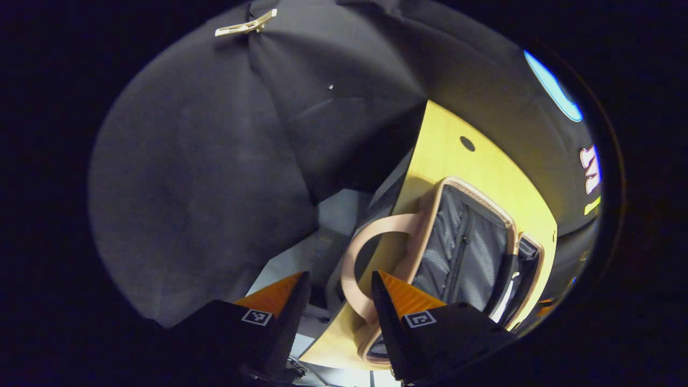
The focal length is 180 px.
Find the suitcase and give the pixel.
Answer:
[462, 253]

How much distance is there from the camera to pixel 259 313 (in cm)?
6.1

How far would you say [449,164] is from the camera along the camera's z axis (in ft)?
1.025

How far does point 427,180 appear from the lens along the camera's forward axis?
0.923 ft

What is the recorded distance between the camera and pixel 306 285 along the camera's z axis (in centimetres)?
12.1

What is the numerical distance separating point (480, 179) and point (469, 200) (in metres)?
0.186

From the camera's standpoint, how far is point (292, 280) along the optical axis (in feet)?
0.379

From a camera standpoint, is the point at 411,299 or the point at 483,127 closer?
the point at 411,299

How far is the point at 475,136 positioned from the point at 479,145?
0.046 meters

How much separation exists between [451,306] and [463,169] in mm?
350

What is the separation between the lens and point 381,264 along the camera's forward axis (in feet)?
0.664

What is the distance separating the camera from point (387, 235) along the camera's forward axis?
218 mm

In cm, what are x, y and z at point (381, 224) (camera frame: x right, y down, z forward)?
(3.8, 3.6, 19.5)

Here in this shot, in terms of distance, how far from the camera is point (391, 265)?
203mm

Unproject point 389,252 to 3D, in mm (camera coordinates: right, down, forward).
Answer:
(54, 81, 210)

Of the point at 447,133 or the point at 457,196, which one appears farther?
the point at 447,133

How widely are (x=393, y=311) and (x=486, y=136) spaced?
637 millimetres
